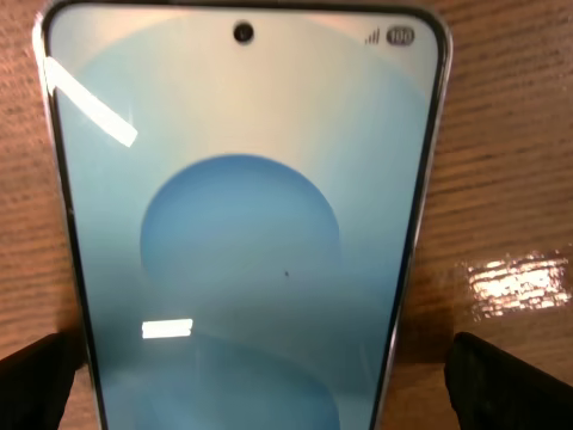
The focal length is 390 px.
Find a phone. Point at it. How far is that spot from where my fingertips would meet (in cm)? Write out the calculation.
Where the fingertips would meet: at (259, 353), depth: about 9.5 cm
Phone: at (242, 114), depth: about 7.5 cm
Forward = object depth - fingertip depth = 7.5 - 9.5 = -2.0 cm
Right of the fingertips: about -0.3 cm
Down from the fingertips: about -5.4 cm
Total distance = sqrt(forward^2 + right^2 + down^2) = sqrt((-2.0)^2 + (-0.3)^2 + (-5.4)^2) = 5.8 cm
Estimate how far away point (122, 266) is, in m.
0.086
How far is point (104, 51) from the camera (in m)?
0.071
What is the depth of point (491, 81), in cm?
7.6
